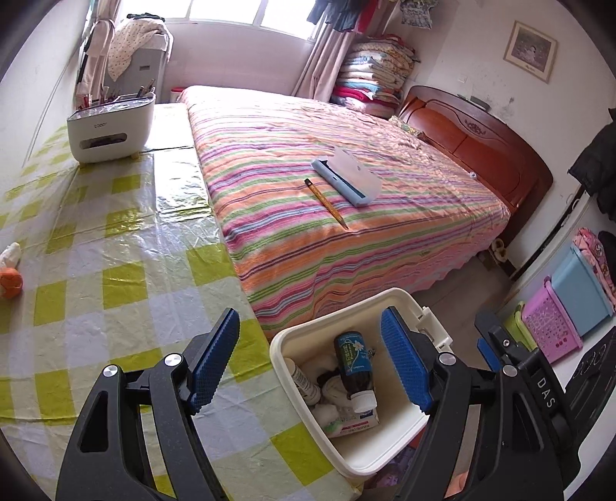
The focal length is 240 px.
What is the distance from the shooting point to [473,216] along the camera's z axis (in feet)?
2.60

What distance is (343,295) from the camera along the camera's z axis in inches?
18.13

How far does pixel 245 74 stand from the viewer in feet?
6.57

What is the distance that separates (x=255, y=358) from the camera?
0.661ft

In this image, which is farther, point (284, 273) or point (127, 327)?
point (284, 273)

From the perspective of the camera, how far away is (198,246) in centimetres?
27.4

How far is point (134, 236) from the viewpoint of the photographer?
9.80 inches

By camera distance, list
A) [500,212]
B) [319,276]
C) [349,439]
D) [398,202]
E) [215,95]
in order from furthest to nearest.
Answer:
1. [500,212]
2. [215,95]
3. [398,202]
4. [319,276]
5. [349,439]

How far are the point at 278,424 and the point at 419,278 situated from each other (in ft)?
2.38

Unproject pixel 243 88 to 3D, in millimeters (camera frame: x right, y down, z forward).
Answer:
(-733, -1852, 2123)

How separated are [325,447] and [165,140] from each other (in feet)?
2.10

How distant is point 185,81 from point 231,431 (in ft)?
9.09

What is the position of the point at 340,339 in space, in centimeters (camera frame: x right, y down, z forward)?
(4.1, 11.4, 29.8)

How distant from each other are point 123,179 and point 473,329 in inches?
58.24

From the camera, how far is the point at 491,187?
1459 mm

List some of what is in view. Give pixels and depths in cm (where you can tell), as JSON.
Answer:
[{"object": "green-checked table", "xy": [96, 270]}, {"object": "white tube", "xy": [303, 381], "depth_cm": 26.5}, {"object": "striped bed", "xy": [327, 200], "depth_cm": 41.5}, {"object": "cream trash bin", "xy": [285, 339], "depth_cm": 21.5}, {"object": "white desk organizer", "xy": [109, 129]}, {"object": "blue-white case", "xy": [343, 184], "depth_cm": 45.1}]

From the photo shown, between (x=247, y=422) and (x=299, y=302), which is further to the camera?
(x=299, y=302)

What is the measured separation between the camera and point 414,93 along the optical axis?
6.416 ft
